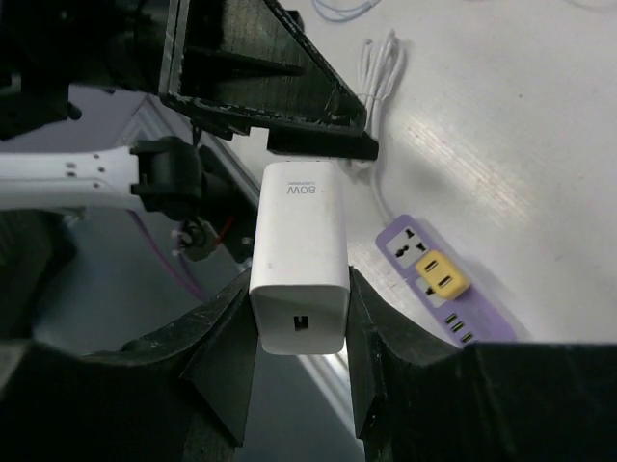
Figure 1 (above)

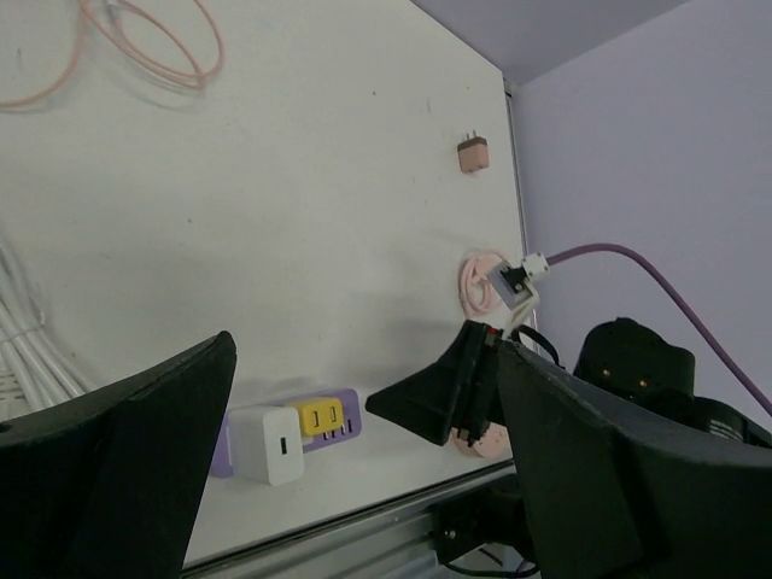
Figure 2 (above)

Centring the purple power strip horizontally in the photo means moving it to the right.
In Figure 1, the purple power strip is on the right.
